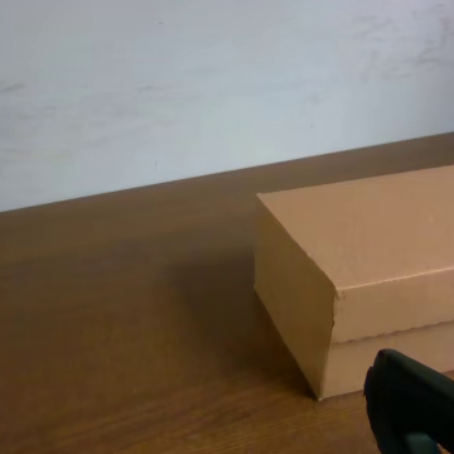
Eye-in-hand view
Is the container located at (420, 273) on the gripper's right or left side? Answer: right
Does the TCP fall short of the container located at (420, 273) after 30 cm along its heading? Return a boolean. Answer: false
